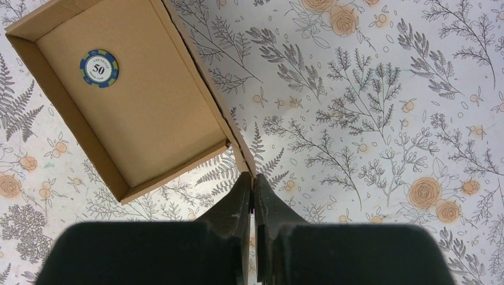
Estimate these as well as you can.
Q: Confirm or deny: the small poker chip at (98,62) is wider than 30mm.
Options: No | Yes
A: Yes
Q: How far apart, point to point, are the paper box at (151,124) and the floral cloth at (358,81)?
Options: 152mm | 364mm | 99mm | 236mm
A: 236mm
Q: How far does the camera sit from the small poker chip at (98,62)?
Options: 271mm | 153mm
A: 271mm
